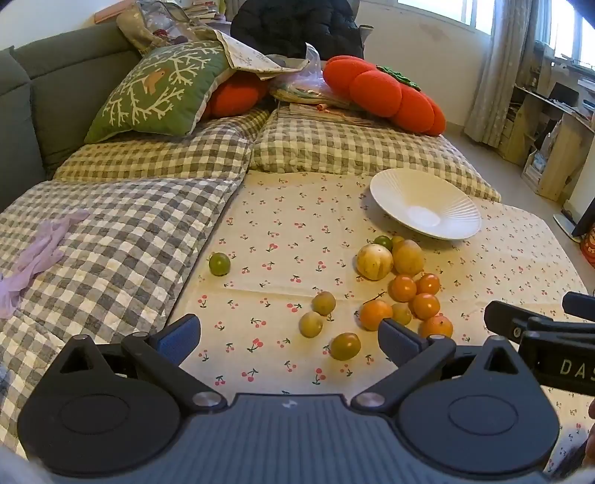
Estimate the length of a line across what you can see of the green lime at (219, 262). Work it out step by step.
Real size ≈ 3.1 cm
Edges: (219, 252), (219, 276)
Apparent size = 276 − 252 = 24 px
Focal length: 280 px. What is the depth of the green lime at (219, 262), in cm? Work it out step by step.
Depth = focal length × real size ÷ apparent size = 280 × 3.1 ÷ 24 = 36.2 cm
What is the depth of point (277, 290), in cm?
34.7
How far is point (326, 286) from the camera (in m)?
0.353
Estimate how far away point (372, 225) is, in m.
0.445
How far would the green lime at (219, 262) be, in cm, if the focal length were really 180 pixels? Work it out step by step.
Depth = focal length × real size ÷ apparent size = 180 × 3.1 ÷ 24 = 23.2 cm
